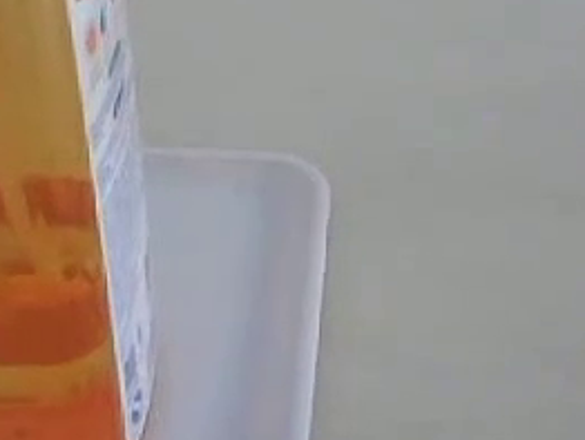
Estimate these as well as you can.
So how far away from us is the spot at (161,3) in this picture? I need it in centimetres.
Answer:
About 61.8cm
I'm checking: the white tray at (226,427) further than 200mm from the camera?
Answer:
Yep
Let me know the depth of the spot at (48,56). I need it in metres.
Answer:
About 0.240m
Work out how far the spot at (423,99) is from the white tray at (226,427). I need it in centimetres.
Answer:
About 22.9cm
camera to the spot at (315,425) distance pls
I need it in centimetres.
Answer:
About 35.6cm
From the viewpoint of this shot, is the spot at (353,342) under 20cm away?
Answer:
Nope
